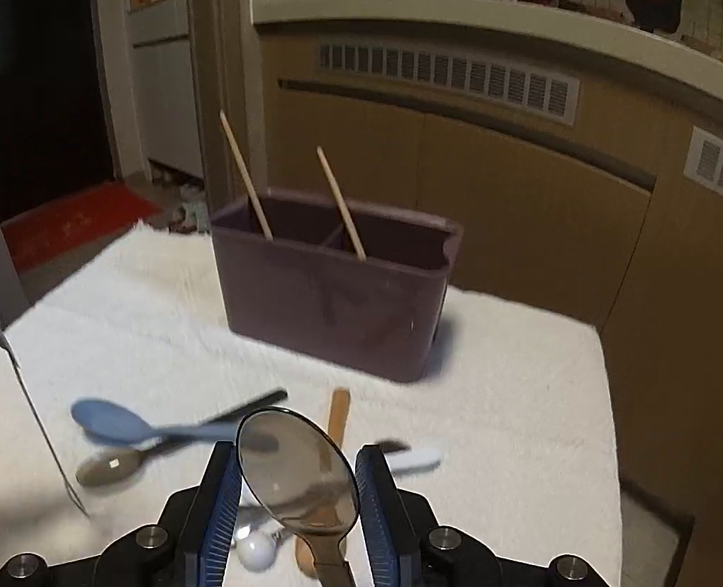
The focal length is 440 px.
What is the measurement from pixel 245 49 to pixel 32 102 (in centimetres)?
157.6

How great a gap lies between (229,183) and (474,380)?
986mm

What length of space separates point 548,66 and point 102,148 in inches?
90.99

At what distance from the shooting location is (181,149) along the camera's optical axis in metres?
1.833

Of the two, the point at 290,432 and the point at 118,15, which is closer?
the point at 290,432

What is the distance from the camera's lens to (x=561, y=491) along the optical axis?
10.44 inches

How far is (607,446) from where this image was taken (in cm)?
29.8

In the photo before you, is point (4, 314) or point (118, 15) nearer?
point (4, 314)

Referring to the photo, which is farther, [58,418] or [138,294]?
[138,294]

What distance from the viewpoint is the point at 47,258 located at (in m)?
1.478

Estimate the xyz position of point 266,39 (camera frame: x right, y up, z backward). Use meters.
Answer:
(-0.219, 0.670, -0.980)

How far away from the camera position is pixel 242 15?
0.918 metres

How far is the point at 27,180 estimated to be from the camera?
1797 millimetres

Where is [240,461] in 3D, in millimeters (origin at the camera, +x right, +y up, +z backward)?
(-32, -46, -110)

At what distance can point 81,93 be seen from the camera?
1.810 meters

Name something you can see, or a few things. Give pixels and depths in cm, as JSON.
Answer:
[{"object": "large metal spoon", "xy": [295, 468], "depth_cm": 11.0}, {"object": "white spoon", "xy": [419, 460], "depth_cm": 27.6}, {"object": "blue spoon", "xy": [114, 414], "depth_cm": 27.7}, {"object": "wooden utensil", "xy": [338, 411], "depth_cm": 31.2}]

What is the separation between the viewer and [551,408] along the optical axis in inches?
12.96

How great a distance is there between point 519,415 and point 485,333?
9.9 centimetres
